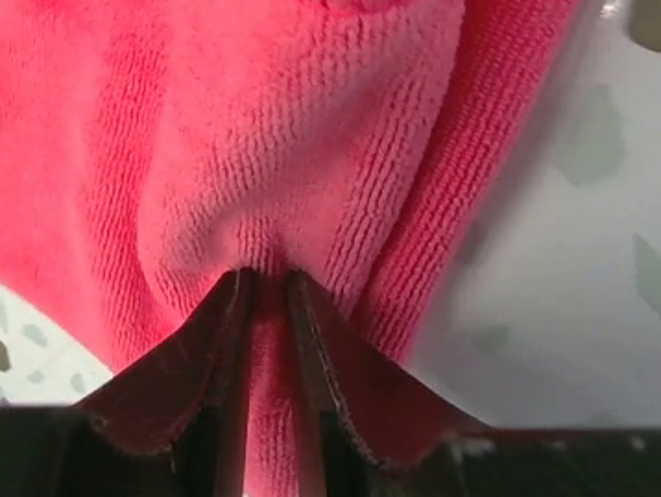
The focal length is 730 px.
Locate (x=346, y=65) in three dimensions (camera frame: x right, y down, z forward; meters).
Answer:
(0.002, -0.028, 0.108)

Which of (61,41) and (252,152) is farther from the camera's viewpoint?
(61,41)

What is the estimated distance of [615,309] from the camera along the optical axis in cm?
11.9

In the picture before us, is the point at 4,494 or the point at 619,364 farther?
the point at 619,364

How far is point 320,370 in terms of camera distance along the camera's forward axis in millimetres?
97

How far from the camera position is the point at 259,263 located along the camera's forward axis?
136mm

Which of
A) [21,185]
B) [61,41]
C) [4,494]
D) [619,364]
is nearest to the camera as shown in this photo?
[4,494]

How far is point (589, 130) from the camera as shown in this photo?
4.26 inches

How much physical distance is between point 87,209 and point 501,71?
10.2cm

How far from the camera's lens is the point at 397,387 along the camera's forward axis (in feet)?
0.29

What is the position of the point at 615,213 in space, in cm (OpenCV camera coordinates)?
(4.2, -0.5, 11.2)

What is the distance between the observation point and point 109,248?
168 mm

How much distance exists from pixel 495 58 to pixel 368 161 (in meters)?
0.03

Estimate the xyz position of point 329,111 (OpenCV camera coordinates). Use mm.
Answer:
(0, -22, 116)

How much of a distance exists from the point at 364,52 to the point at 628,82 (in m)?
0.04

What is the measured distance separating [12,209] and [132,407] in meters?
0.13

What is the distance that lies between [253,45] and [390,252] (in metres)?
0.04

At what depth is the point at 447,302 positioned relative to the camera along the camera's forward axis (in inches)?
5.40

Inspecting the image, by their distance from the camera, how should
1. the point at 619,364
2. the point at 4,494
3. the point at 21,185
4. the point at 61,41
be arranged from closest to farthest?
the point at 4,494 < the point at 619,364 < the point at 61,41 < the point at 21,185

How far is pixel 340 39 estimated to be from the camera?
4.16 inches

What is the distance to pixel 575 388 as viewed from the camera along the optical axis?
0.424ft

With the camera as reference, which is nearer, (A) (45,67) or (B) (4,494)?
(B) (4,494)

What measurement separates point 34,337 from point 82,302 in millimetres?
73
